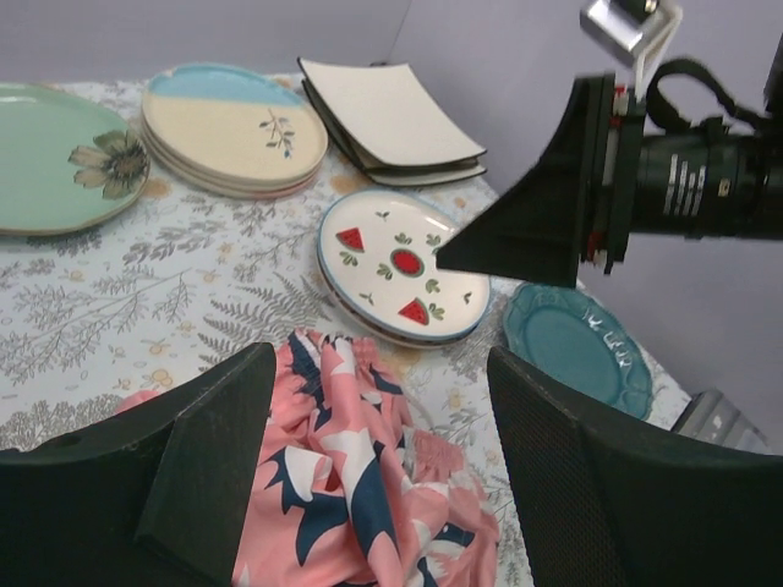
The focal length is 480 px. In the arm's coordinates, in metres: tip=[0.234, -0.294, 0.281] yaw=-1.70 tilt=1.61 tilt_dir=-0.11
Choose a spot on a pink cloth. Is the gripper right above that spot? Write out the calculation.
Pink cloth: at (365, 500)
Where the gripper would land: (262, 513)
Error right in the image ≈ 0.055 m
Error up in the image ≈ 0.012 m
Image right, in the arm's axes = (cos(yaw), sin(yaw)) = (cos(-1.70), sin(-1.70)) = (-0.129, -0.992)
Image up, in the arm's axes = (-sin(yaw), cos(yaw)) = (0.992, -0.129)
Move = error right × image right + error up × image up = 0.055 × (-0.129, -0.992) + 0.012 × (0.992, -0.129) = (0.005, -0.056) m
New position = tip + move = (0.234, -0.294) + (0.005, -0.056) = (0.239, -0.350) m
Distance to move = √(0.005² + (-0.056)²) = 0.056 m
Lined up (within 0.02 m)? 0.056 ≥ 0.02, so no
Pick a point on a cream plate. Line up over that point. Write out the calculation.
Cream plate: at (382, 237)
Where the gripper would land: (262, 513)
Error right in the image ≈ 0.093 m
Error up in the image ≈ 0.334 m
Image right, in the arm's axes = (cos(yaw), sin(yaw)) = (cos(-1.70), sin(-1.70)) = (-0.129, -0.992)
Image up, in the arm's axes = (-sin(yaw), cos(yaw)) = (0.992, -0.129)
Move = error right × image right + error up × image up = 0.093 × (-0.129, -0.992) + 0.334 × (0.992, -0.129) = (0.319, -0.135) m
New position = tip + move = (0.234, -0.294) + (0.319, -0.135) = (0.553, -0.429) m
Distance to move = √(0.319² + (-0.135)²) = 0.346 m
Lined up before moving (within 0.02 m)? 0.346 ≥ 0.02, so no
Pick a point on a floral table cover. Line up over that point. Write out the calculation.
Floral table cover: at (126, 306)
Where the gripper would land: (262, 513)
Error right in the image ≈ -0.128 m
Error up in the image ≈ 0.177 m
Image right, in the arm's axes = (cos(yaw), sin(yaw)) = (cos(-1.70), sin(-1.70)) = (-0.129, -0.992)
Image up, in the arm's axes = (-sin(yaw), cos(yaw)) = (0.992, -0.129)
Move = error right × image right + error up × image up = -0.128 × (-0.129, -0.992) + 0.177 × (0.992, -0.129) = (0.192, 0.104) m
New position = tip + move = (0.234, -0.294) + (0.192, 0.104) = (0.426, -0.190) m
Distance to move = √(0.192² + 0.104²) = 0.218 m
Lined up before moving (within 0.02 m)? 0.218 ≥ 0.02, so no
